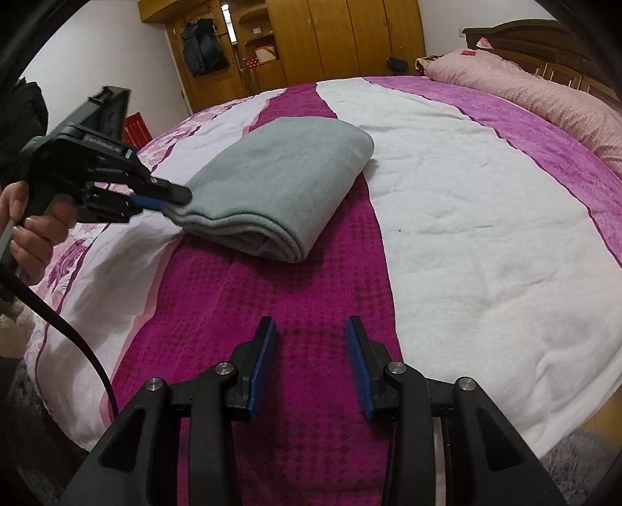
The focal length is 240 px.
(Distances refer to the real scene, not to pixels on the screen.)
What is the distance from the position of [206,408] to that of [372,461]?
0.231ft

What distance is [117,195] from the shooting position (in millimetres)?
164

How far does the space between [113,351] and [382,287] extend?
0.197 meters

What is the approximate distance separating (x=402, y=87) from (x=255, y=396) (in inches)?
39.65

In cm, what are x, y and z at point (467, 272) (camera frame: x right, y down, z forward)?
(9.4, 0.6, 12.1)

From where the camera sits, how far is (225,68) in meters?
2.154

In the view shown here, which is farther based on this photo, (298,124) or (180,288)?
(298,124)

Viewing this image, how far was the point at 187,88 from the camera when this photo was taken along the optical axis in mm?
2354

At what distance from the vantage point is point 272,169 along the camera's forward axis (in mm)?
179

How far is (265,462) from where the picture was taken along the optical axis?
0.252 ft

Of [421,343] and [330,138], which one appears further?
[330,138]

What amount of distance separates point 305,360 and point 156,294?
0.129 meters

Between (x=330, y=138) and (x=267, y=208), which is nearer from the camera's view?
(x=267, y=208)

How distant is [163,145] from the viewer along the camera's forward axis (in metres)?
0.601

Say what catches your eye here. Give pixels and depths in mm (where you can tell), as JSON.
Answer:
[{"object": "wooden wardrobe", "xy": [349, 39]}, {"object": "dark wooden headboard", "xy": [544, 39]}, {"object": "pink pillow", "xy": [544, 86]}, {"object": "bed", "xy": [485, 232], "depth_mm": 139}, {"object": "grey pants", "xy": [280, 176], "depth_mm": 168}]

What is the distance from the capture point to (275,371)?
0.358 feet

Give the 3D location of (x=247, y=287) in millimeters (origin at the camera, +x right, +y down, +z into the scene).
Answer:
(-40, 16, 147)

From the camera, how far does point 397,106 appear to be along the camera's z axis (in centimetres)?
41.1
